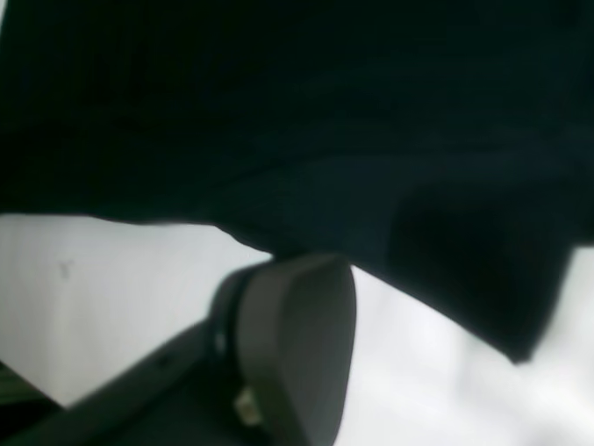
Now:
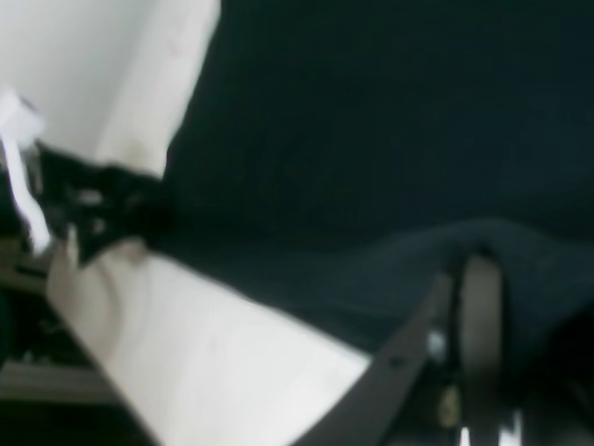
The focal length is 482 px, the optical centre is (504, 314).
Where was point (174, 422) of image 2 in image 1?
[53, 369]
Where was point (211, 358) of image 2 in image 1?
[74, 287]
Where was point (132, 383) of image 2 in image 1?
[1, 345]
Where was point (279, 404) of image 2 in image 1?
[154, 310]
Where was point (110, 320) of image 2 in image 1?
out of view
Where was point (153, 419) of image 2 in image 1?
[31, 374]
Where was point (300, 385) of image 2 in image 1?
[169, 281]
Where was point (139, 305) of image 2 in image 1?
out of view
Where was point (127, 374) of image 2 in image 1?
out of view
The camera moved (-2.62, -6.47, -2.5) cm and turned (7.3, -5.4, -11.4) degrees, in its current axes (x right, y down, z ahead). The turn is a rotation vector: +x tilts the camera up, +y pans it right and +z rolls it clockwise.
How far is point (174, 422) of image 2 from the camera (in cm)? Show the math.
Match in image 1: (53, 369)
Lens distortion: too large to triangulate
Depth ≈ 39.0 cm
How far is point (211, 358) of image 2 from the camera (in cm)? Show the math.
Match in image 1: (74, 287)
Lens distortion: small
With the camera's turn undone = (74, 287) rotated by (-7.3, 5.4, 11.4) degrees = (159, 274)
Disparity in y = 274 - 358 = -84 px
Pixels from centre = 274 - 314 = -40 px
Depth = (focal length × move down - pixels from centre × move ahead) / disparity = (482 × (-6.47) - (-40) × (-2.5)) / (-84) = (-3118.54 - 100) / (-84) = -3218.54 / (-84) = 38.3 cm
